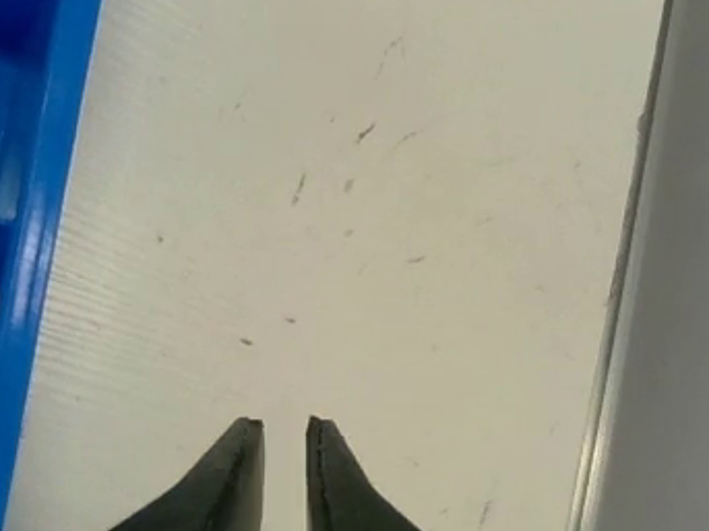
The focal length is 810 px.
The distance from the camera to the point at [3, 199] is 9.9 inches.
The distance between the lens and the point at [703, 42] is 21.4 inches.
Comparing how far the tray @ [58, 153] and the point at [480, 331] are from the camera, the farther is the point at [480, 331].
Of the point at [170, 25] and the point at [641, 73], the camera is farther from the point at [641, 73].
The camera sees the point at [515, 131] at a depth of 16.3 inches.
The point at [679, 397] lies at roughly 17.5 inches from the camera.
A string stretched from the tray @ [58, 153] to the point at [703, 42] would measure 18.3 inches.
